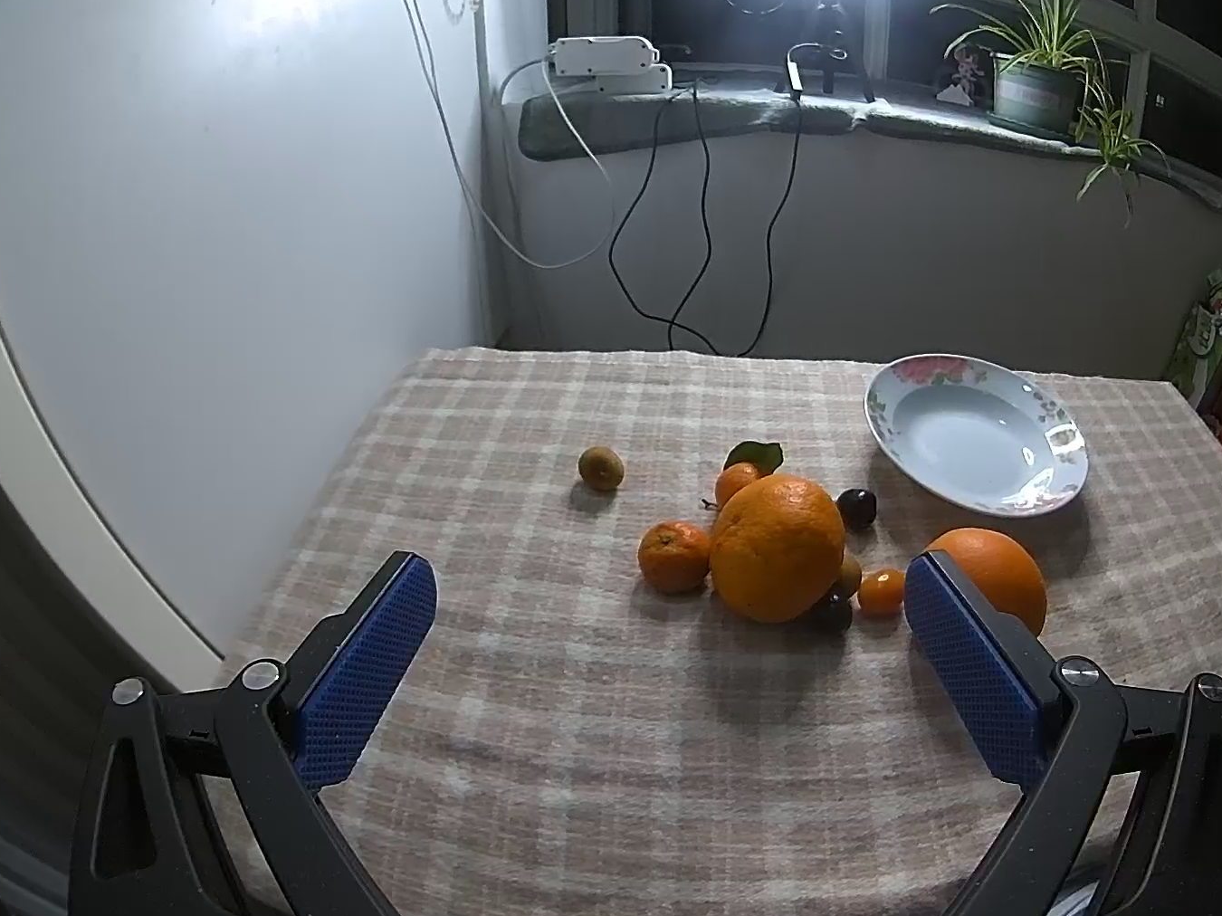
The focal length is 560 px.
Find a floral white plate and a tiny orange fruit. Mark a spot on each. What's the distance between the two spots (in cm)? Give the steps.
Floral white plate: pixel (965, 426), depth ≈ 38.6 cm
Tiny orange fruit: pixel (673, 553), depth ≈ 27.8 cm
Gap in the image plane ≈ 23.1 cm
Depth gap = 38.6 - 27.8 = 10.8 cm
Total distance = √(gap in the image plane² + depth gap²) = √(23.1² + 10.8²) = 25.5 cm
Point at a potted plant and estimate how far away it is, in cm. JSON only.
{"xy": [1045, 67], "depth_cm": 54.6}
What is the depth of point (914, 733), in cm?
20.8
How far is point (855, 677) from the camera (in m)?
0.238
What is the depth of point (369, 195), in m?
0.411
